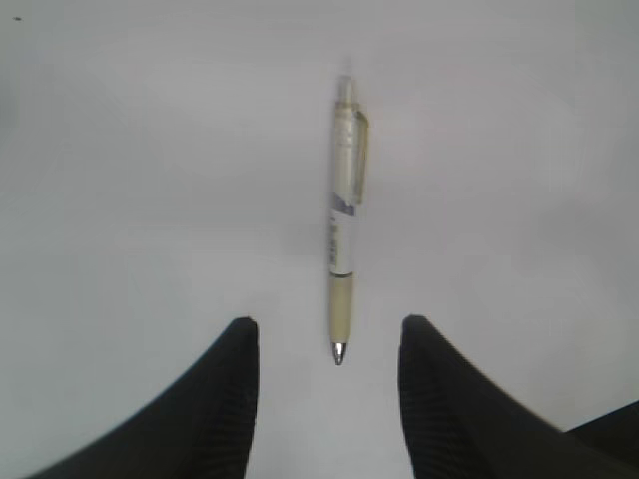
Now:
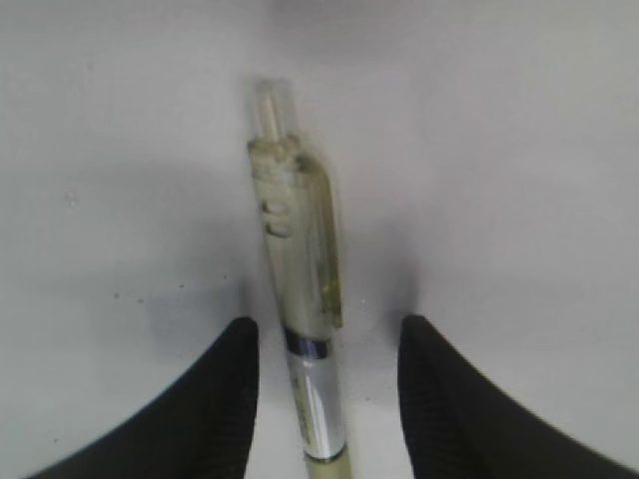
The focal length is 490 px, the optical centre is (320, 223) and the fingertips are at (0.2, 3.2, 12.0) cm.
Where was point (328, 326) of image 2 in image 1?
[355, 198]
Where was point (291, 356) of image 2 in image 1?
[334, 211]
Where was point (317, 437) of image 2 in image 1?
[341, 260]
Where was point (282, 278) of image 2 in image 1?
[339, 168]
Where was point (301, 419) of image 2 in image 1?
[333, 250]
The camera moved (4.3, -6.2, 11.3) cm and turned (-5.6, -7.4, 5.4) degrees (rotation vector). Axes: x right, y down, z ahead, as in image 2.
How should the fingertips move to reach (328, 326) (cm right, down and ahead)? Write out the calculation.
Match in image 1: (355, 198)
Lens distortion: small
Corrected for the turn = (355, 198) rotated by (5.6, 7.4, -5.4) degrees = (415, 142)
Shift in y = 142 − 326 = -184 px
Pixels from centre = 142 − 223 = -81 px
Depth = (focal length × move down − pixels from centre × move ahead) / shift = (490 × (-6.2) − (-81) × 11.3) / (-184) = (-3038 − (-915.3)) / (-184) = -2122.7 / (-184) = 11.5 cm
Right of the camera = (x − centre x) × depth / focal length = (328 − 320) × 11.5 / 490 = 0.2 cm
Down from the camera = (y − centre y) × depth / focal length = (326 − 223) × 11.5 / 490 = 2.4 cm
Offset = (right, down, depth) − fingertips = (0.2, 2.4, 11.5) − (0.2, 3.2, 12.0) = (0.0, -0.8, -0.5) cm
Would closing now pinch that exact spot? yes
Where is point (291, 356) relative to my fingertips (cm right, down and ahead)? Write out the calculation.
Match in image 1: (334, 211)
Lens distortion: small
Corrected for the turn = (334, 211) rotated by (5.6, 7.4, -5.4) degrees = (395, 158)
Shift in y = 158 − 356 = -198 px
Pixels from centre = 158 − 223 = -65 px
Depth = (focal length × move down − pixels from centre × move ahead) / shift = (490 × (-6.2) − (-65) × 11.3) / (-198) = (-3038 − (-734.5)) / (-198) = -2303.5 / (-198) = 11.6 cm
Right of the camera = (x − centre x) × depth / focal length = (291 − 320) × 11.6 / 490 = -0.7 cm
Down from the camera = (y − centre y) × depth / focal length = (356 − 223) × 11.6 / 490 = 3.1 cm
Offset = (right, down, depth) − fingertips = (-0.7, 3.1, 11.6) − (0.2, 3.2, 12.0) = (-0.9, -0.1, -0.4) cm
Would closing now pinch that exact spot? yes
